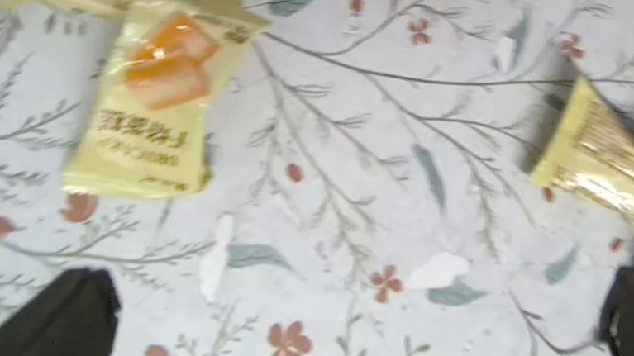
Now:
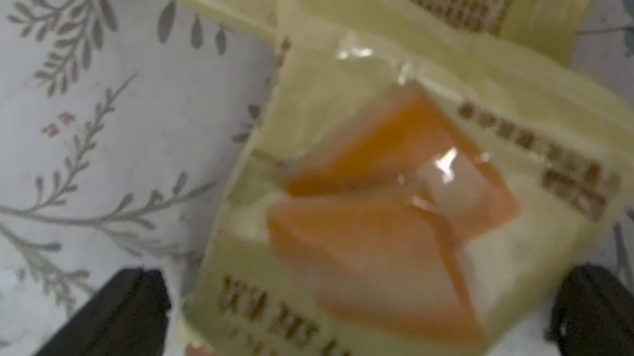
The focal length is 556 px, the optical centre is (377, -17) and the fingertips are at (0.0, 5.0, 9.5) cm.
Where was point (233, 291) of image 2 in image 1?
[107, 117]
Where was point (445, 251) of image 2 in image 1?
[195, 68]
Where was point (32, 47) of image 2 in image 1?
out of view
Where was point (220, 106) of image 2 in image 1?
[82, 62]
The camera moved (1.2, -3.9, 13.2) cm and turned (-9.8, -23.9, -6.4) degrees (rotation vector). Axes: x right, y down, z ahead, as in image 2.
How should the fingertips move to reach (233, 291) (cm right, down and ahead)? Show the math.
Same point in image 1: (107, 117)
Lens distortion: small
With the camera's turn undone = (107, 117) rotated by (9.8, 23.9, 6.4) degrees = (354, -5)
Shift in y = -5 - 291 = -296 px
Pixels from centre = -5 - (-17) = 12 px
Depth = (focal length * move down - pixels from centre * move ahead) / shift = (556 * (-3.9) - 12 * 13.2) / (-296) = (-2168.4 - 158.4) / (-296) = -2326.8 / (-296) = 7.9 cm
Right of the camera: about -2.0 cm
Down from the camera: about 4.1 cm
From the fingertips = (right, down, depth) - fingertips = (-2.0, 4.1, 7.9) - (0.0, 5.0, 9.5) = (-2.0, -0.9, -1.6) cm
Would closing now pinch that exact spot? maybe
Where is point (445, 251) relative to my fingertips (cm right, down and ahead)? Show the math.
Same point in image 1: (195, 68)
Lens distortion: small
With the camera's turn undone = (195, 68) rotated by (9.8, 23.9, 6.4) degrees = (431, -38)
Shift in y = -38 - 251 = -289 px
Pixels from centre = -38 - (-17) = -21 px
Depth = (focal length * move down - pixels from centre * move ahead) / shift = (556 * (-3.9) - (-21) * 13.2) / (-289) = (-2168.4 - (-277.2)) / (-289) = -1891.2 / (-289) = 6.5 cm
Right of the camera: about 0.8 cm
Down from the camera: about 3.0 cm
From the fingertips = (right, down, depth) - fingertips = (0.8, 3.0, 6.5) - (0.0, 5.0, 9.5) = (0.8, -2.0, -3.0) cm
Would closing now pinch that exact spot? no
